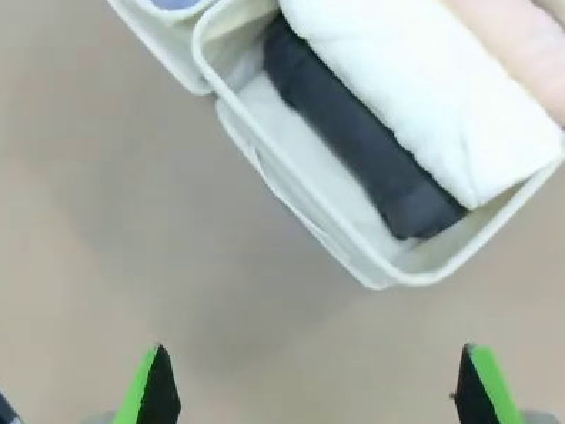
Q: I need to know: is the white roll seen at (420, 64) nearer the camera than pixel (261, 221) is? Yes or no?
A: Yes
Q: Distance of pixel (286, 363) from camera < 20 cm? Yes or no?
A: No
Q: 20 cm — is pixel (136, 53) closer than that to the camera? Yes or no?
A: No
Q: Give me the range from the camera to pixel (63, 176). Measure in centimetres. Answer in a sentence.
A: The depth at pixel (63, 176) is 44.1 cm.
